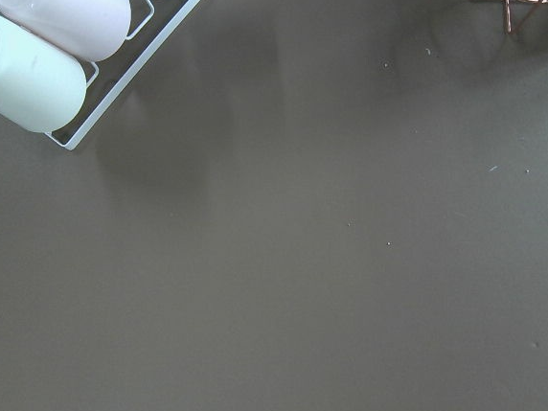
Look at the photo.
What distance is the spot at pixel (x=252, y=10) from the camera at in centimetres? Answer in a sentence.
The camera sees the spot at pixel (x=252, y=10) at a depth of 47.8 cm.
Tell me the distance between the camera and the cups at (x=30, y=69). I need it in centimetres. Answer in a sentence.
Relative to the camera, the cups at (x=30, y=69) sit at a depth of 33.0 cm.
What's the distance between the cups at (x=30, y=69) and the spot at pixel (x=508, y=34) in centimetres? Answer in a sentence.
The direct distance between the cups at (x=30, y=69) and the spot at pixel (x=508, y=34) works out to 44.6 cm.
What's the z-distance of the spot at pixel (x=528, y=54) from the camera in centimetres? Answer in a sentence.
Relative to the camera, the spot at pixel (x=528, y=54) sits at a depth of 45.1 cm.
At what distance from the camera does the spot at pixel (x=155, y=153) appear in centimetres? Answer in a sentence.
The estimated depth of the spot at pixel (x=155, y=153) from the camera is 46.1 cm.
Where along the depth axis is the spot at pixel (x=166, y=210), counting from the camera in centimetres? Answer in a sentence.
The spot at pixel (x=166, y=210) is at a depth of 45.1 cm.
